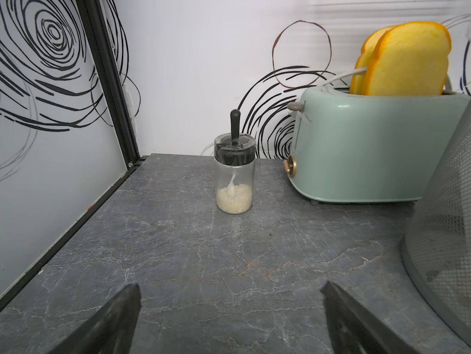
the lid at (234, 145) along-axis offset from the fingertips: 204 millimeters
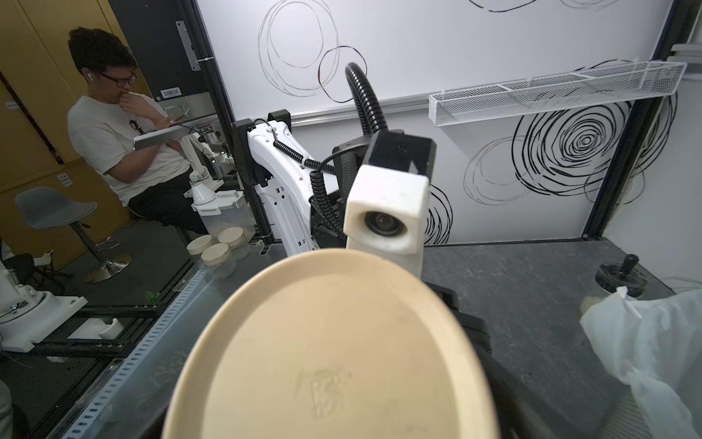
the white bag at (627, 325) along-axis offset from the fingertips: 95 millimeters
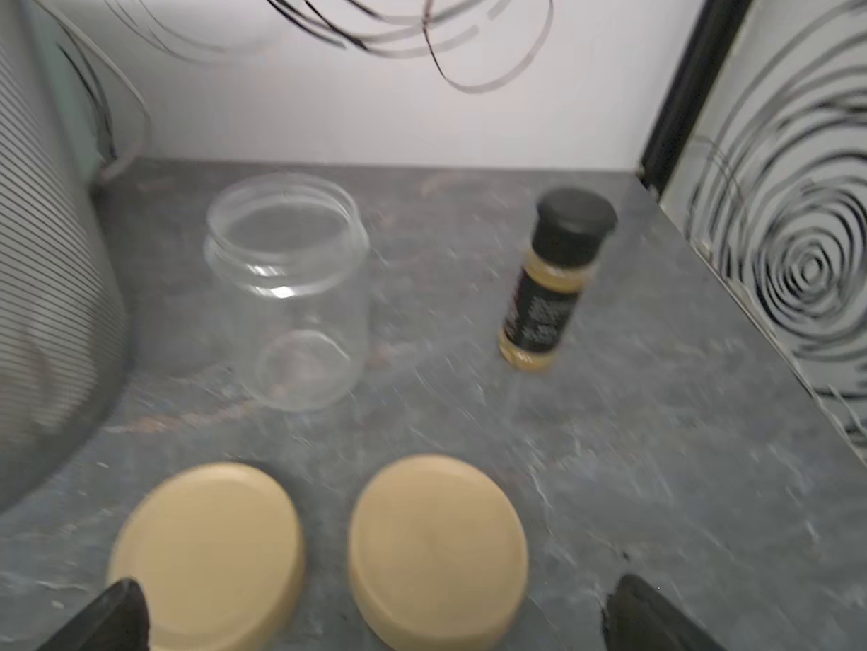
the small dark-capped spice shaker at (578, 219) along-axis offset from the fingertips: 182 millimeters
